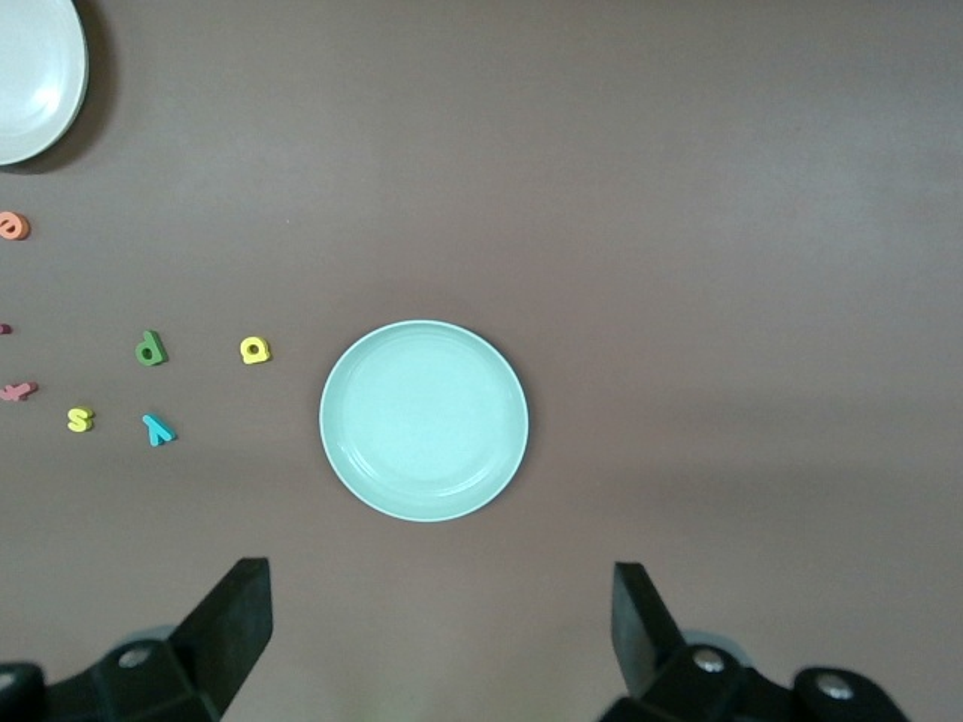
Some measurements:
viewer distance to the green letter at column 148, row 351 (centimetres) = 57
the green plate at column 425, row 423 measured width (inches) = 8
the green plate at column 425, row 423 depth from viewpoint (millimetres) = 573
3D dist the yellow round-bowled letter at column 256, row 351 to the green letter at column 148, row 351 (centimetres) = 11
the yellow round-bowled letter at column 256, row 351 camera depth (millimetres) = 572
